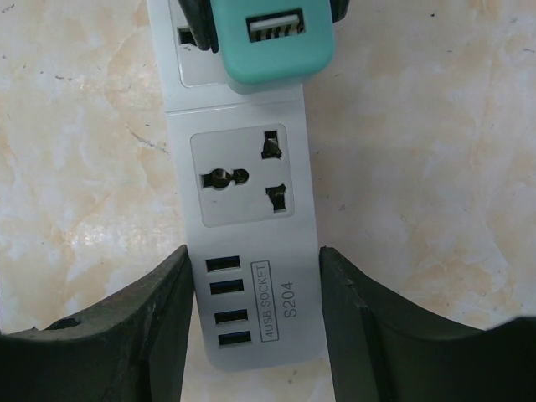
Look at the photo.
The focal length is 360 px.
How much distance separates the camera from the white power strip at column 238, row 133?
12.7 cm.

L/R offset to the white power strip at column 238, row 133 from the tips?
Left: 0.8 cm.

